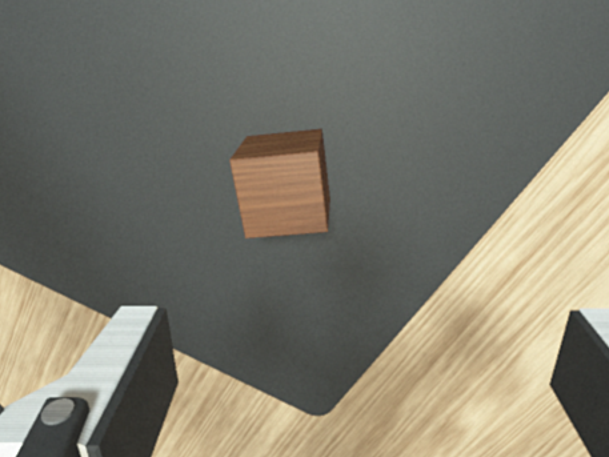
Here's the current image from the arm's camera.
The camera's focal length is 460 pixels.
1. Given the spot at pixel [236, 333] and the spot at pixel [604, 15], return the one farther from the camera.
The spot at pixel [236, 333], by depth.
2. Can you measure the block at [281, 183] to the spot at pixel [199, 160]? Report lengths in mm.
Approximately 67 millimetres.
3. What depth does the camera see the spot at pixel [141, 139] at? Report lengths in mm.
I'd say 258 millimetres.
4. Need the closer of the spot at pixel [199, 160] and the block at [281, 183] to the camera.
The nearer one is the block at [281, 183].
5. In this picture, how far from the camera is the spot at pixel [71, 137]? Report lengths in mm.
I'd estimate 261 millimetres.
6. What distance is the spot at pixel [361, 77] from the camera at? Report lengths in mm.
That's 233 millimetres.
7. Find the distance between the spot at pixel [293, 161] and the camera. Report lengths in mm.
I'd say 213 millimetres.
